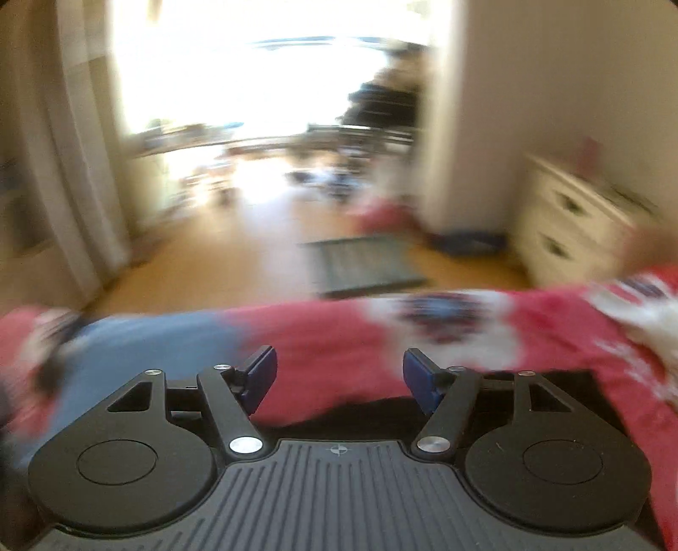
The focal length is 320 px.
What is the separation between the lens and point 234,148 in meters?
2.24

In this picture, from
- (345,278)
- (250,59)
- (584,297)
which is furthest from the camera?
(250,59)

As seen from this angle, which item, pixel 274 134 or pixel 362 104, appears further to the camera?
pixel 274 134

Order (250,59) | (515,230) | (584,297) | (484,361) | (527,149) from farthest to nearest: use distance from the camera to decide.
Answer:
(250,59) > (515,230) > (527,149) > (584,297) > (484,361)

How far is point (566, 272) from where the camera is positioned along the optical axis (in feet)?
3.05

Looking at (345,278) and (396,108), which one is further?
(396,108)

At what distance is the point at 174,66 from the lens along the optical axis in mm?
1442

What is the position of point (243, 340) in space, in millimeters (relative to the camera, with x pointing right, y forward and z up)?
(-119, 353, -74)

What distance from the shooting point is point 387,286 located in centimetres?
79.2

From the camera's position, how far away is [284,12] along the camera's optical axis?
175.0cm

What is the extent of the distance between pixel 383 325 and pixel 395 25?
7.847 ft

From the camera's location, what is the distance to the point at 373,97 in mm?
1361

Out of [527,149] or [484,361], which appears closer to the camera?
[484,361]

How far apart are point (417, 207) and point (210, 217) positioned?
109.2 cm

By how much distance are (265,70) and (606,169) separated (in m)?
2.30

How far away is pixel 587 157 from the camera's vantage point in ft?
2.62

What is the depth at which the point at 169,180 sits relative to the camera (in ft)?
5.28

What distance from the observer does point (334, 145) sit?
163.0cm

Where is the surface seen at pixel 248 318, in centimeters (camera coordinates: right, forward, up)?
(-12.6, 40.3, -5.5)

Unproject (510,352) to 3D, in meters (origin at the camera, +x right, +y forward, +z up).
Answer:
(0.224, 0.378, -0.102)

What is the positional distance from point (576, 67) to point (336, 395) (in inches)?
56.13

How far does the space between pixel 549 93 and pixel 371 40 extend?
168.3 cm

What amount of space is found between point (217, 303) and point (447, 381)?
1.12 m
